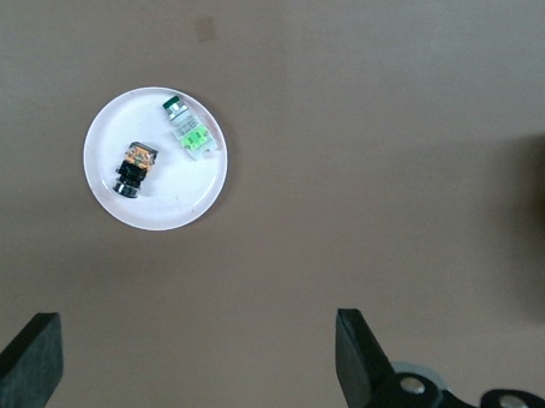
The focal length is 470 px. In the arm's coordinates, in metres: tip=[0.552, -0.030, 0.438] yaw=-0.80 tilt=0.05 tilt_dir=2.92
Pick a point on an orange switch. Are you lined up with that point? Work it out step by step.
Orange switch: at (132, 169)
Going straight down, the gripper lands at: (237, 153)
Error right in the image ≈ -0.131 m
Error up in the image ≈ -0.015 m
Image right, in the arm's axes = (cos(yaw), sin(yaw)) = (cos(-0.80), sin(-0.80)) = (0.697, -0.717)
Image up, in the arm's axes = (-sin(yaw), cos(yaw)) = (0.717, 0.697)
Move = error right × image right + error up × image up = -0.131 × (0.697, -0.717) + (-0.015) × (0.717, 0.697) = (-0.102, 0.083) m
Goal = tip + move = (0.552, -0.030) + (-0.102, 0.083) = (0.450, 0.053) m
Length of the move = √((-0.102)² + 0.083²) = 0.132 m
Lined up (within 0.02 m)? 0.132 ≥ 0.02, so no
